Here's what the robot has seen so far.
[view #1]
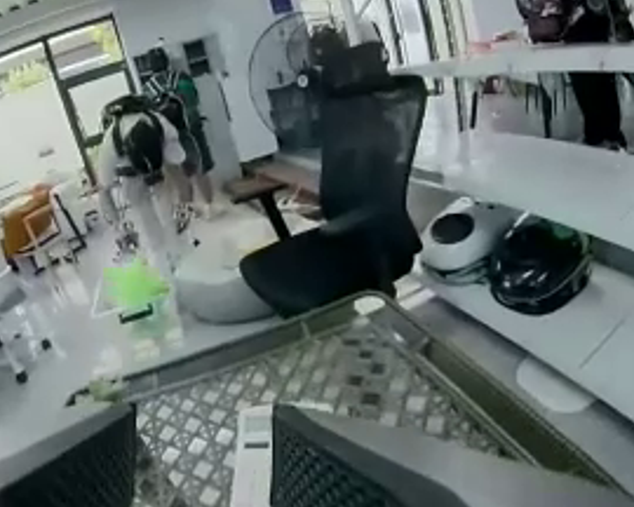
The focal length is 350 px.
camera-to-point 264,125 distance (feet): 13.6
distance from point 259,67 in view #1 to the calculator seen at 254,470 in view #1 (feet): 15.4
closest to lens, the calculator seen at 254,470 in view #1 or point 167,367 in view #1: calculator seen at 254,470 in view #1
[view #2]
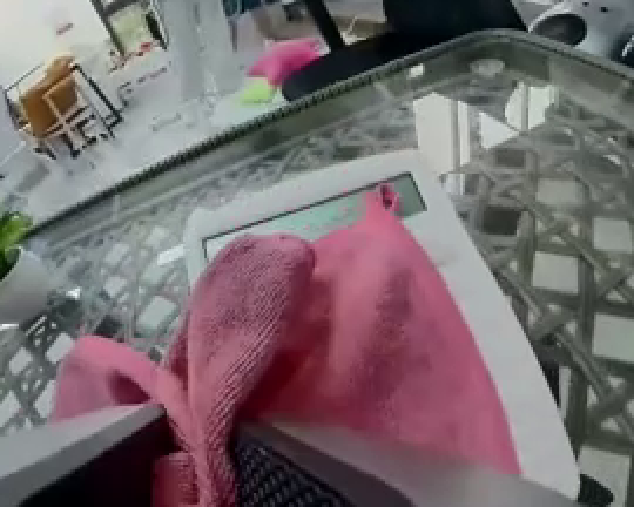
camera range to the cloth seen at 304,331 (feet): 0.4
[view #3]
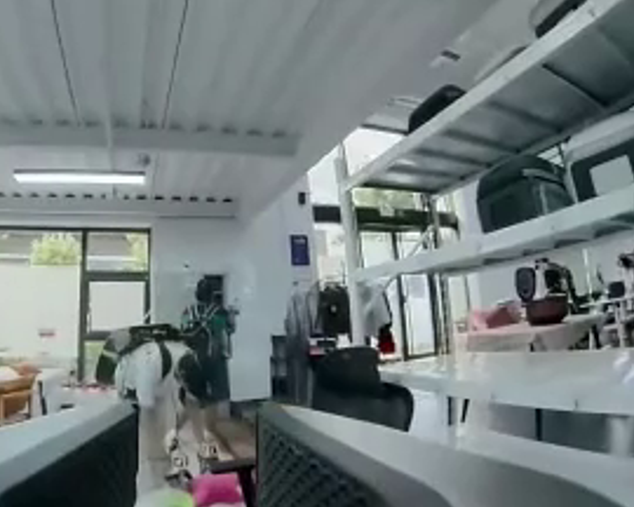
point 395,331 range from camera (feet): 21.0
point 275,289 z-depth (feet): 16.4
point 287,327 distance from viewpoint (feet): 16.0
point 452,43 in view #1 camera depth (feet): 5.3
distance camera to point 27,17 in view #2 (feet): 8.5
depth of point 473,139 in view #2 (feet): 0.8
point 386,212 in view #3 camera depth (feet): 22.2
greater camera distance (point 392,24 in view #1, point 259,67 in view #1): point 392,24 in view #1
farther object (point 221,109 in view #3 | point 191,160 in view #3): point 191,160 in view #3
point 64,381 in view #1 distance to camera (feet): 4.8
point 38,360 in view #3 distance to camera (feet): 11.1
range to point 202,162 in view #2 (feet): 1.1
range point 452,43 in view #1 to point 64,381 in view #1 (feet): 8.5
